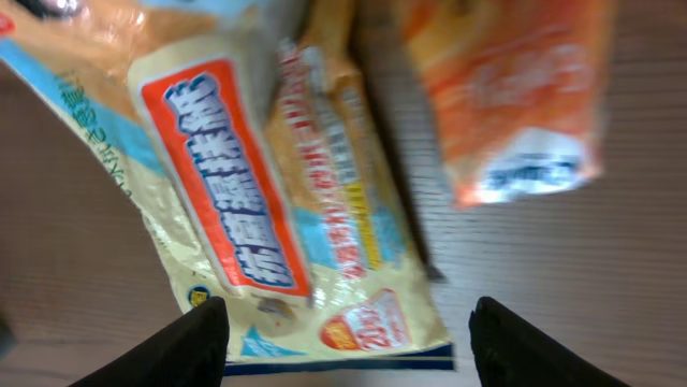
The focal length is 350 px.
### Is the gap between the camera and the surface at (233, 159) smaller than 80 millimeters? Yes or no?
No

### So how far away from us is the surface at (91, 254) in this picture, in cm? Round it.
21 centimeters

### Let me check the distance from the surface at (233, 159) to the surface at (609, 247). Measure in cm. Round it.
16 centimeters

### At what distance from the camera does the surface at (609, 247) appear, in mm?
151 millimeters

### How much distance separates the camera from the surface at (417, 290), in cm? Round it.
14 centimeters

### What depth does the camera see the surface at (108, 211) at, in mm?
185 millimeters

